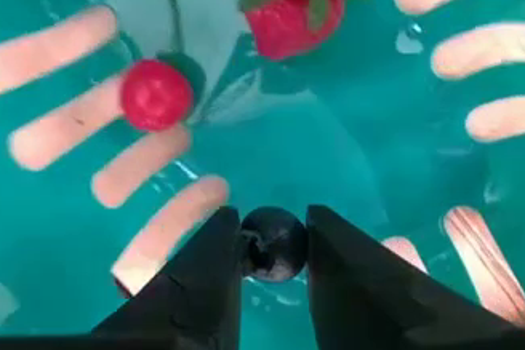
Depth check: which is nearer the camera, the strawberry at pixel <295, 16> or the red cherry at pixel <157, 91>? The strawberry
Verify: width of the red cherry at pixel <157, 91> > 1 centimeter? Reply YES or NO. YES
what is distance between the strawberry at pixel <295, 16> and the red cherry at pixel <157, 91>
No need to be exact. 6 centimeters
